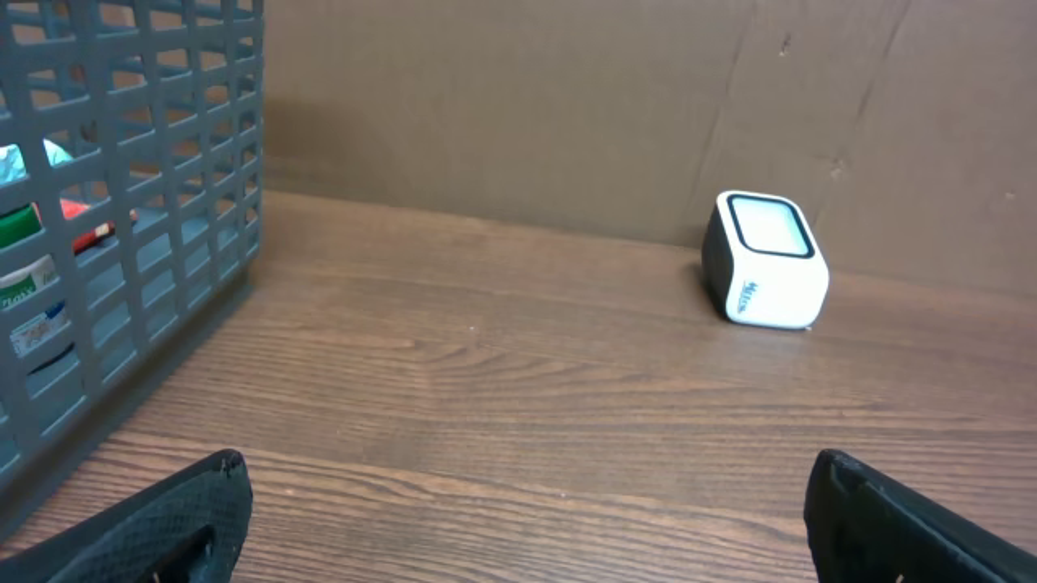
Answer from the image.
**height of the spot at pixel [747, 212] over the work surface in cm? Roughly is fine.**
Its height is 8 cm.

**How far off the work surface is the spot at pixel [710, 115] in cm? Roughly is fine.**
It's 15 cm up.

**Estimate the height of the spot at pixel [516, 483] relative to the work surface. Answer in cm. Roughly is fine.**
Its height is 0 cm.

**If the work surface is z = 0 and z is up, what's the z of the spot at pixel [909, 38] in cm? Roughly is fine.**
Its height is 25 cm.

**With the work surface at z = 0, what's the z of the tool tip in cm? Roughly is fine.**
I'd estimate 17 cm.

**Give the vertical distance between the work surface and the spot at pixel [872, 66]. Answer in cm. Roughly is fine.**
Its height is 22 cm.

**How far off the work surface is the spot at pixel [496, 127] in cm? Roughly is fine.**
It's 10 cm up.

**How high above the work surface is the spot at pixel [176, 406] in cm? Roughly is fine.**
It's 0 cm up.

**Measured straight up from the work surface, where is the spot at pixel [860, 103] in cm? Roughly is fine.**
It's 18 cm up.

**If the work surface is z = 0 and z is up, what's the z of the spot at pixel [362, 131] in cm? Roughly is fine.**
It's 8 cm up.

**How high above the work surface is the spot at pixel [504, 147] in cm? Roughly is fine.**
Its height is 8 cm.

